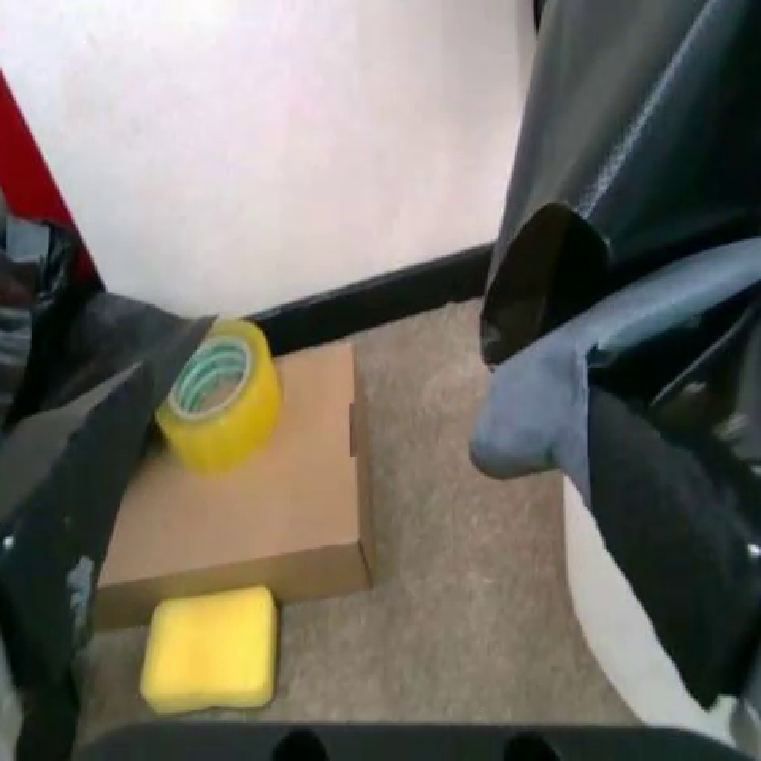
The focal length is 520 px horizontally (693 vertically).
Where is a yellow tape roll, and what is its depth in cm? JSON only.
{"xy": [217, 416], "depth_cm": 46.3}
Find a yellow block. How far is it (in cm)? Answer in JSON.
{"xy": [210, 653], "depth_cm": 41.0}
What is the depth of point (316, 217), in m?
0.557
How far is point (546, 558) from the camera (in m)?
0.413
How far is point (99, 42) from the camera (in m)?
0.473
